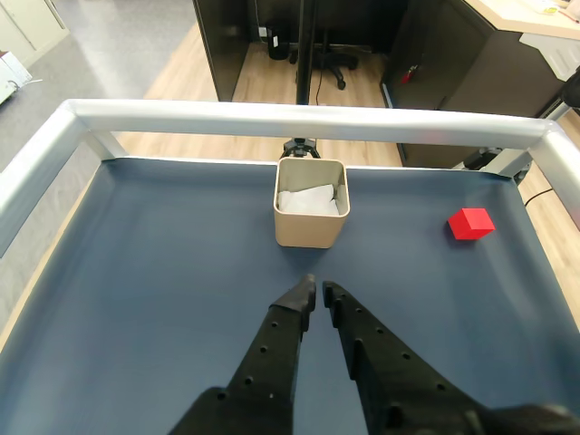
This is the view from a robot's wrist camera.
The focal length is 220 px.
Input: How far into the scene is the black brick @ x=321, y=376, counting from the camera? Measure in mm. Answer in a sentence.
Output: I don't see a black brick.
